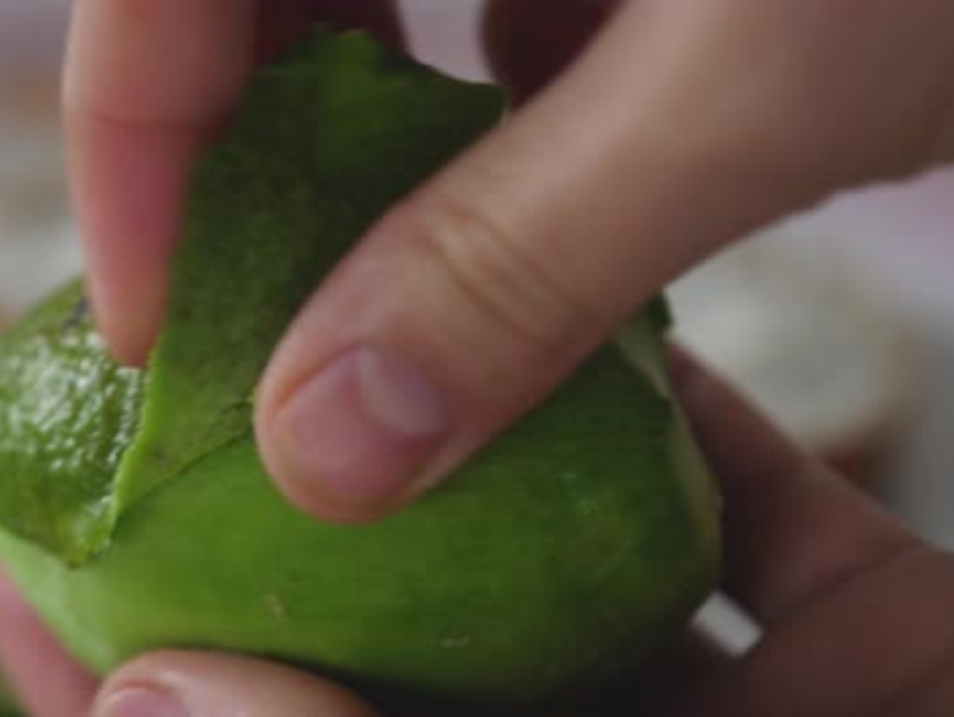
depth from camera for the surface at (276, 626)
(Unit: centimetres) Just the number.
30.5
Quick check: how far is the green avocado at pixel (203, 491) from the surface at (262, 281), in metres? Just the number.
0.025
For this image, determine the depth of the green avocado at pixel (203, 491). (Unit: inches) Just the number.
11.7
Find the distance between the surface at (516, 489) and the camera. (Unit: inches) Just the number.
11.7
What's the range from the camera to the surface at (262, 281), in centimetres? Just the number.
29.8
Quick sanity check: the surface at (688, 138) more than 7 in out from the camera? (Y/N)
Y
